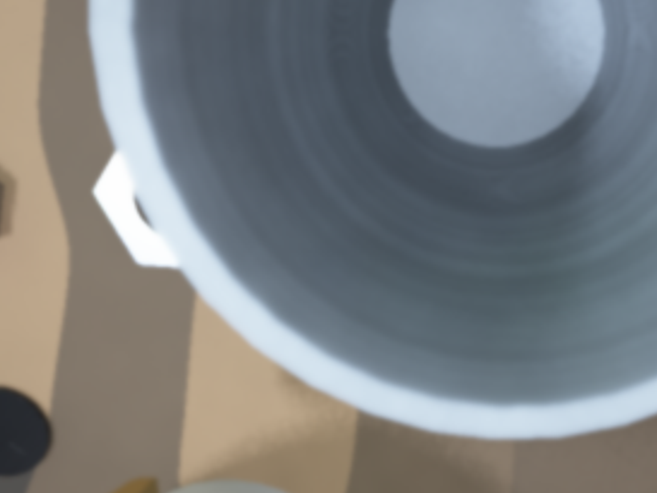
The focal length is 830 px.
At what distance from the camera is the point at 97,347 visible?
18.7cm

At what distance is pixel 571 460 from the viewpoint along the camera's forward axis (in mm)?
175

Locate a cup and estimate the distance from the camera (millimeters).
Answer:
(518,109), 155 millimeters

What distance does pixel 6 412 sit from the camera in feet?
0.630

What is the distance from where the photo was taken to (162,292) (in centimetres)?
18.1

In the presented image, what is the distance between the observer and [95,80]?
172 mm
